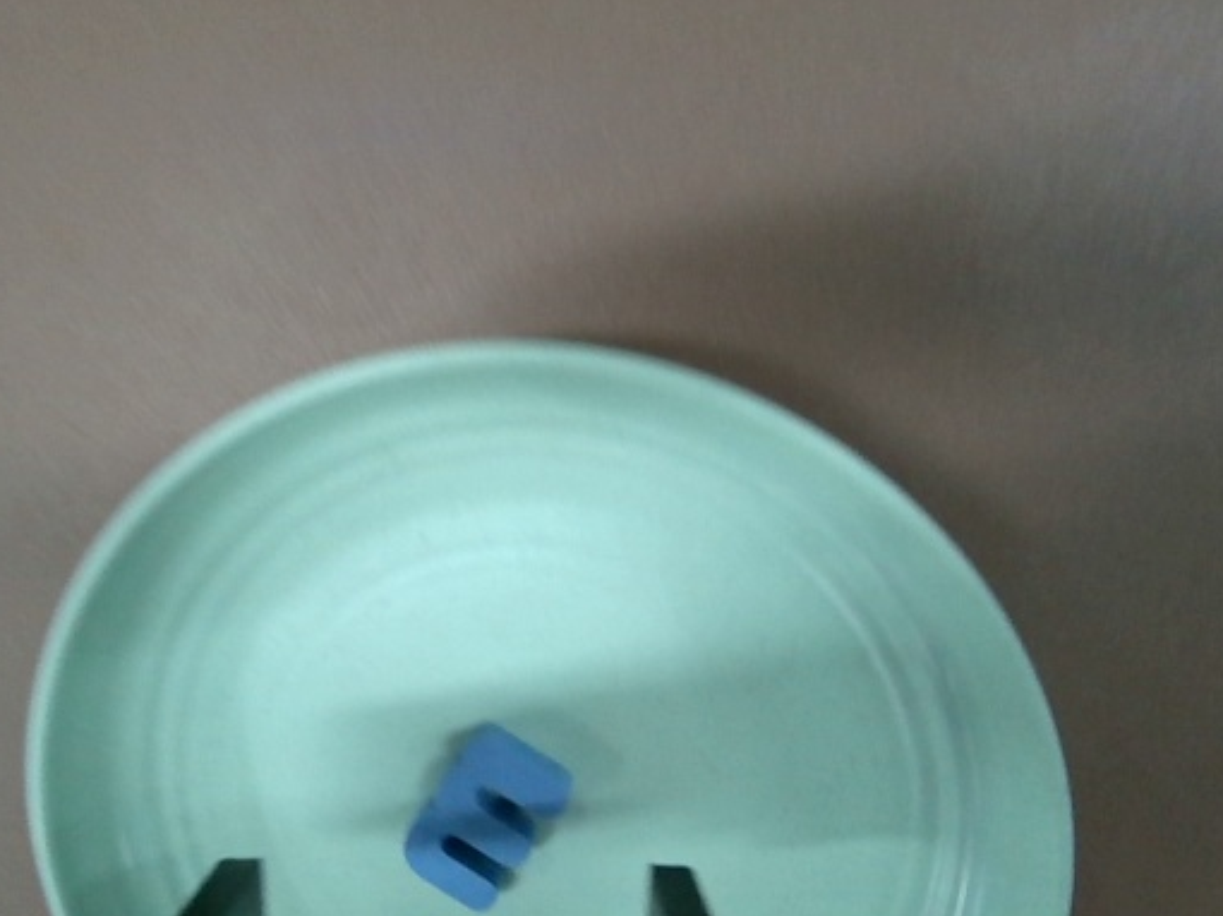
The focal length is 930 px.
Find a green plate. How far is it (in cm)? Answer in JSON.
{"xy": [583, 547], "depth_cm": 18.0}
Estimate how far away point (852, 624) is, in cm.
17.2
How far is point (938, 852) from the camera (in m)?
0.178
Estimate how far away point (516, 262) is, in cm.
17.4
